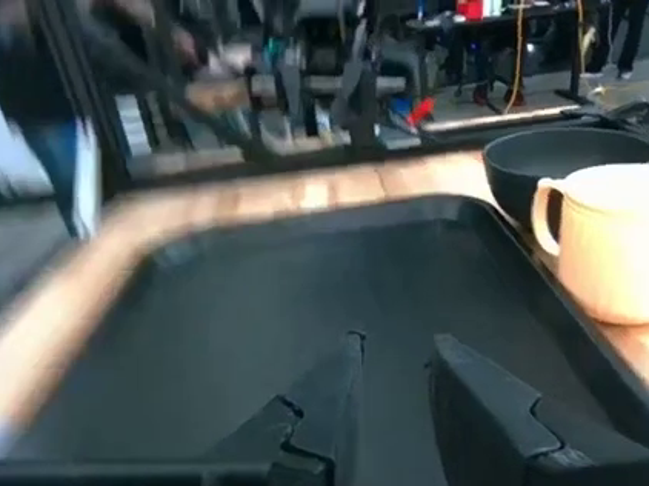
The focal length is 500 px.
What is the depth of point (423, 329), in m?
0.370
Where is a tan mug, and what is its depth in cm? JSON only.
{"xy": [634, 205], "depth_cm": 30.7}
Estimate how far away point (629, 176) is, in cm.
34.9
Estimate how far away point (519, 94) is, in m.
4.144
